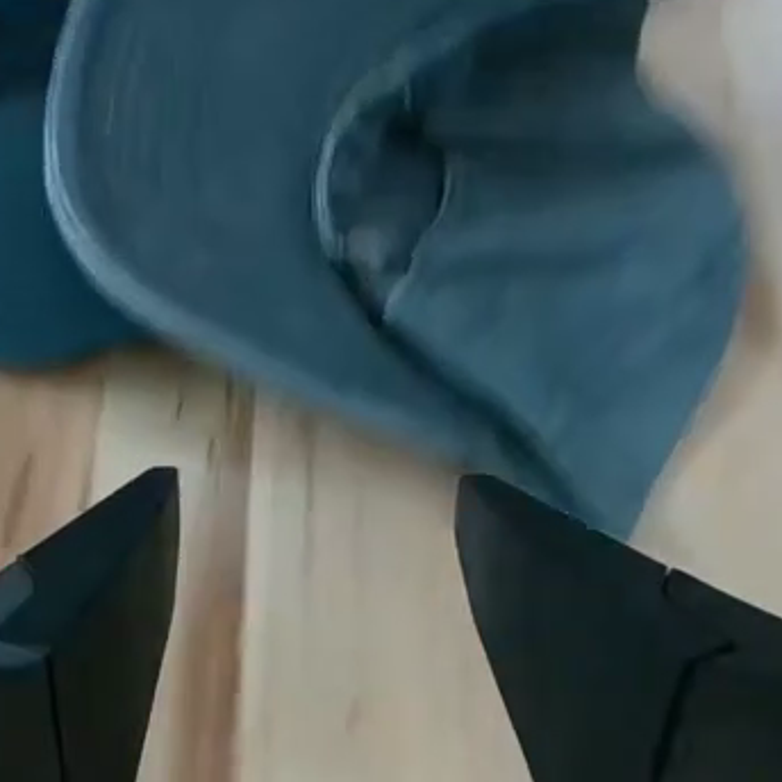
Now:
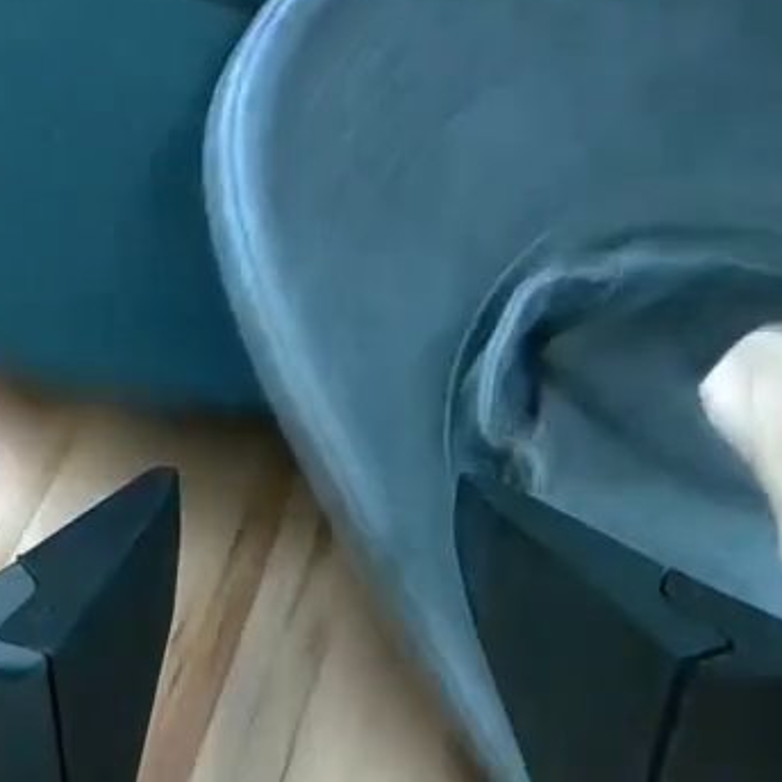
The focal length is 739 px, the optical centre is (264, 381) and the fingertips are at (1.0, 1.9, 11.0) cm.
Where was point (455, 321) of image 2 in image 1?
[300, 176]
